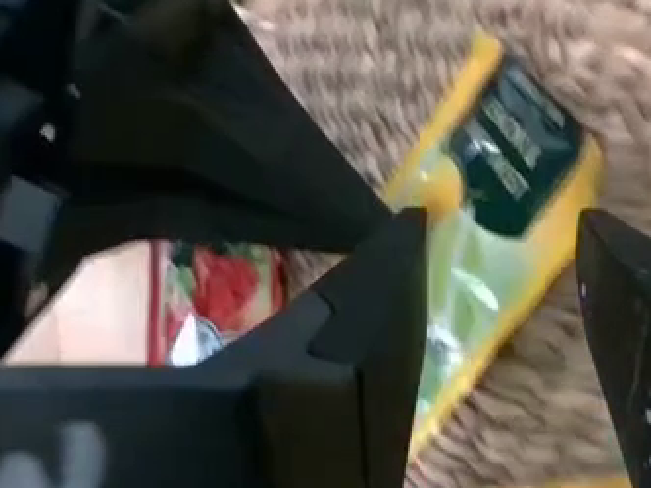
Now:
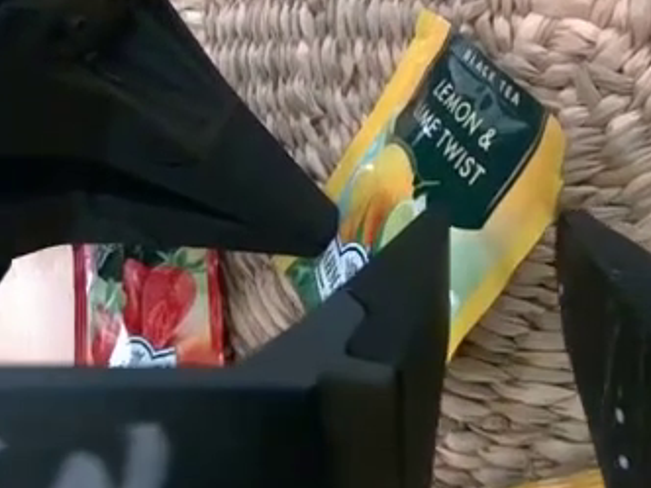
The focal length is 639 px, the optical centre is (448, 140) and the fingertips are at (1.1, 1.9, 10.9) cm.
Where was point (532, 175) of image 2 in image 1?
[572, 191]
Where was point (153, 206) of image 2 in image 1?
[226, 207]
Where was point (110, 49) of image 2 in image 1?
[194, 66]
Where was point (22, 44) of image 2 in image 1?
[126, 65]
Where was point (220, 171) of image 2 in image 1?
[284, 176]
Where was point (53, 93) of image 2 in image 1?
[147, 110]
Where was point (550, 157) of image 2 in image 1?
[589, 175]
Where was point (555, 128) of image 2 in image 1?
[595, 149]
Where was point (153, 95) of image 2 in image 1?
[229, 107]
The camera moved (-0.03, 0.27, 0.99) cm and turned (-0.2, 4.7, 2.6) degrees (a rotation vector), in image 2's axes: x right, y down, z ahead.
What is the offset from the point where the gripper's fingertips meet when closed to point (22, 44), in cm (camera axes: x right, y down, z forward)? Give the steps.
Match in image 1: (126, 65)
Lens distortion: small
With the camera's turn undone = (126, 65) rotated by (0.2, -4.7, -2.6) degrees = (54, 76)
Disparity in x = 54 - 22 = 32 px
Pixels from centre = 54 - 448 = -394 px
Depth = (focal length * move right - pixels from centre * move ahead) / disparity = (639 * (-0.03) - (-394) * 0.99) / 32 = (-19.17 - (-390.06)) / 32 = 370.89 / 32 = 11.6 cm
Right of the camera = (x - centre x) * depth / focal length = (22 - 448) * 11.6 / 639 = -7.7 cm
Down from the camera = (y - centre y) * depth / focal length = (44 - 140) * 11.6 / 639 = -1.7 cm
Offset = (right, down, depth) - fingertips = (-7.7, -1.7, 11.6) - (1.1, 1.9, 10.9) = (-8.8, -3.6, 0.7) cm
Would closing now pinch that exact spot? no
